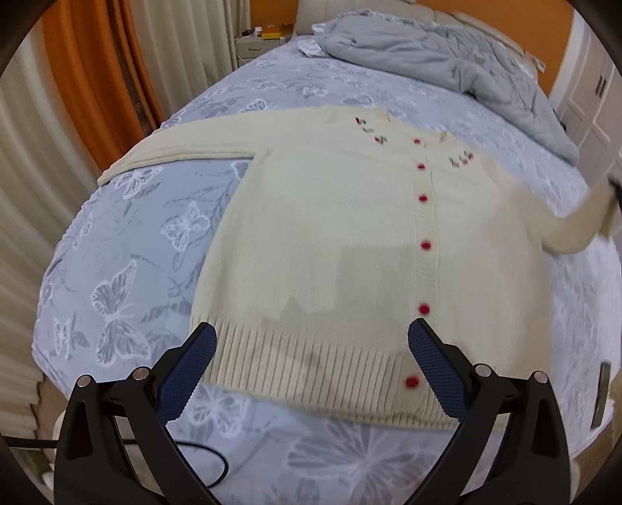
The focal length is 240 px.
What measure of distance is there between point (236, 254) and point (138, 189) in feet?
0.794

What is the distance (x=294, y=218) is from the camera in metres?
0.296

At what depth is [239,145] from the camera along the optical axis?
1.228 ft

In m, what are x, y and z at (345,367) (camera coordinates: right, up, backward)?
(0.034, -0.110, -0.212)

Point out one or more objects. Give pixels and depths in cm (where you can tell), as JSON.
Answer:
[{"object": "orange curtain", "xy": [97, 78]}, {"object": "cream cardigan", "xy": [350, 241], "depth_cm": 28.2}, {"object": "bed", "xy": [128, 233], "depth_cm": 27.7}, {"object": "crumpled grey quilt", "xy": [447, 58]}]

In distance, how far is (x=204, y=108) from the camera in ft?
1.520

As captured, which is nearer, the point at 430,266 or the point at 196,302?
the point at 196,302

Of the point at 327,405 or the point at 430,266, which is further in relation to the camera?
the point at 430,266

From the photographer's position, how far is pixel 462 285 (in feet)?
0.824

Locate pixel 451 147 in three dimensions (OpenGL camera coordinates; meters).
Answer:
(0.309, 0.233, -0.422)

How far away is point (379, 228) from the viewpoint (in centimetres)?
29.4

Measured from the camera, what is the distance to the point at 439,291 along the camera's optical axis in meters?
0.247

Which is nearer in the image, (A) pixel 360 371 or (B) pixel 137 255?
(A) pixel 360 371

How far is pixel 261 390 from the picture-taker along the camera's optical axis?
0.645 ft

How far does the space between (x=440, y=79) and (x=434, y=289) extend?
0.910 metres

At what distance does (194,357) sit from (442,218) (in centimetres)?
34.5

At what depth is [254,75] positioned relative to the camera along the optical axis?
58.8 centimetres

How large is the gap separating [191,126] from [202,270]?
14.28 inches
